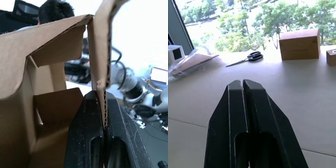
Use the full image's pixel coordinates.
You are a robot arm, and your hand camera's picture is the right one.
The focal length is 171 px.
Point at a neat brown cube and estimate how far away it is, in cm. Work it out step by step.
Position in the image: (299, 44)
Endpoints: (280, 45), (319, 43)
Span in pixels = √((319 − 280)² + (45 − 43)²) = 39 px
Physical span ≈ 9.6 cm
Distance from the camera = focal length × physical span ÷ span in pixels = 171 × 9.6 ÷ 39 = 42.1 cm
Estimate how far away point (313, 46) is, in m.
0.428
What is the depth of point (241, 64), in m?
0.555
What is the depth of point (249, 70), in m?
0.511
